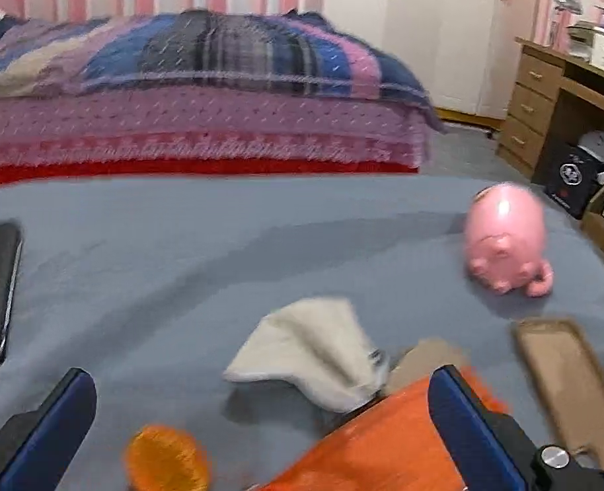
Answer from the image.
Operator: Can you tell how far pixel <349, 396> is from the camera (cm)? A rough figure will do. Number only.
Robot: 20
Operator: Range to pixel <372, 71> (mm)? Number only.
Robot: 1099
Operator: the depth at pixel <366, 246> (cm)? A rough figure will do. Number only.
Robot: 34
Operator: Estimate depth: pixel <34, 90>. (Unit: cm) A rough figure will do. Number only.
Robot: 92
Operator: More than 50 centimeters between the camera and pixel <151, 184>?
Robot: No.
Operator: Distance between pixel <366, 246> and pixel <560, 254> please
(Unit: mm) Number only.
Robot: 235
